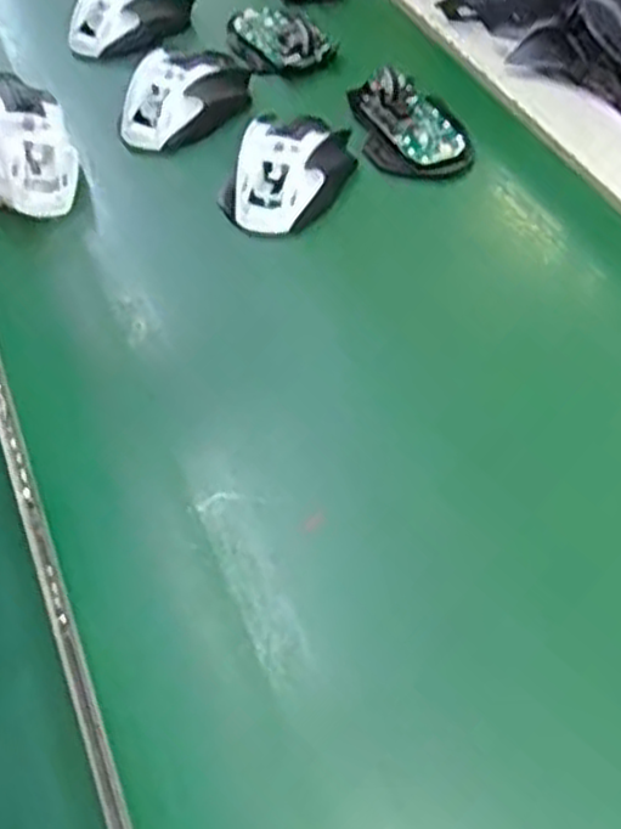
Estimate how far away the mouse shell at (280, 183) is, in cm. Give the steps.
Edges: (233, 170), (356, 170)
Actual span ≈ 8.2 cm
Span in the image = 356 - 233 = 123 px
Focal length ≈ 860 px
Depth = focal length × actual span / span in the image = 860 × 8.2 / 123 = 57.3 cm
